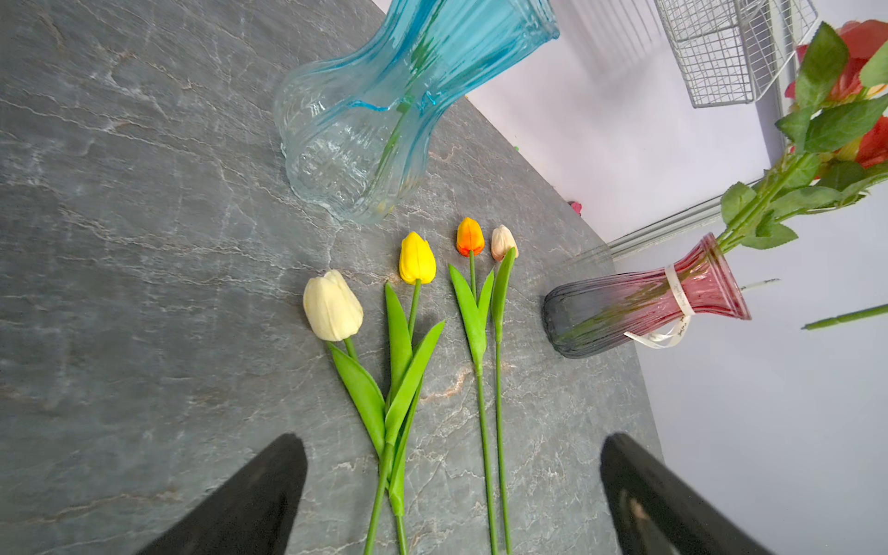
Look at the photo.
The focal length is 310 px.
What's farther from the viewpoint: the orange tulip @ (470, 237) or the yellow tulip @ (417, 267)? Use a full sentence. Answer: Between the orange tulip @ (470, 237) and the yellow tulip @ (417, 267), the object deeper in the scene is the orange tulip.
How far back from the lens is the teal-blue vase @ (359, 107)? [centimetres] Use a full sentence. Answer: The teal-blue vase @ (359, 107) is at a depth of 19.6 centimetres.
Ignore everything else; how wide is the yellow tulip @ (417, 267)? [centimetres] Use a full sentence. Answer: A gripper closing on the yellow tulip @ (417, 267) needs an opening of about 3.2 centimetres.
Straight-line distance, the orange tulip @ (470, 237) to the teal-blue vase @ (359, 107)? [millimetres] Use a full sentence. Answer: Between the orange tulip @ (470, 237) and the teal-blue vase @ (359, 107), the distance is 187 millimetres.
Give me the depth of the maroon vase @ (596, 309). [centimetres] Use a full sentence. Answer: In this image, the depth of the maroon vase @ (596, 309) is roughly 41.9 centimetres.
